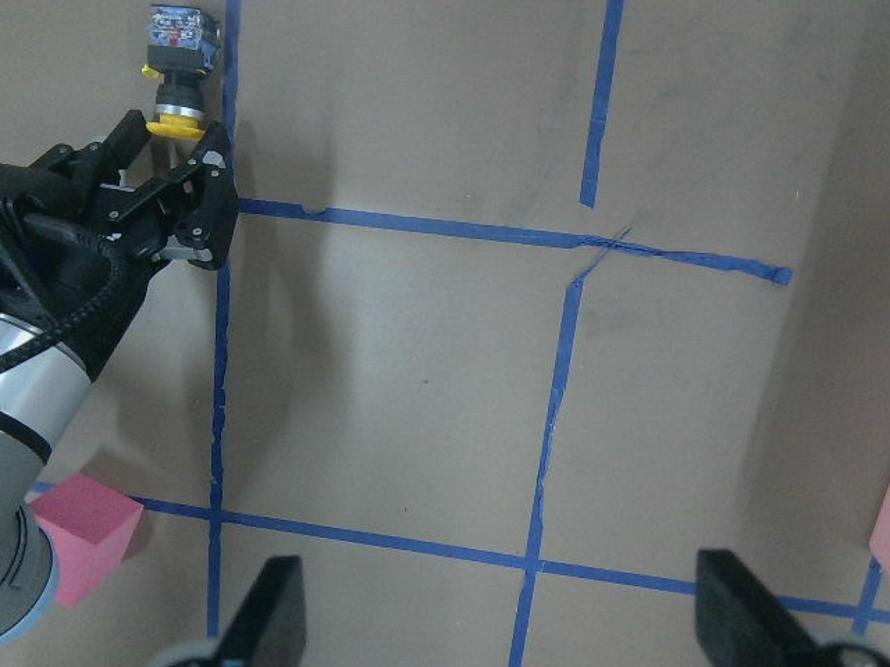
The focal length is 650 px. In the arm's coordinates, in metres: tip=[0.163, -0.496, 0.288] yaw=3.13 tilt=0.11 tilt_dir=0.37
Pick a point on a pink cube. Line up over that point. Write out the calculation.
Pink cube: pixel (91, 520)
Where the gripper would land: (512, 357)
Gap right in the image: about -0.303 m
Gap up in the image: about -0.114 m
Image right, in the arm's axes = (cos(yaw), sin(yaw)) = (cos(3.13), sin(3.13)) = (-1.000, 0.012)
Image up, in the arm's axes = (-sin(yaw), cos(yaw)) = (-0.012, -1.000)
Move = gap right * image right + gap up * image up = -0.303 * (-1.000, 0.012) + (-0.114) * (-0.012, -1.000) = (0.304, 0.110) m
Target = tip + move = (0.163, -0.496) + (0.304, 0.110) = (0.467, -0.386) m
Length of the move = sqrt(0.304^2 + 0.110^2) = 0.323 m
Lined up already (within 0.02 m)? 0.323 >= 0.02, so no
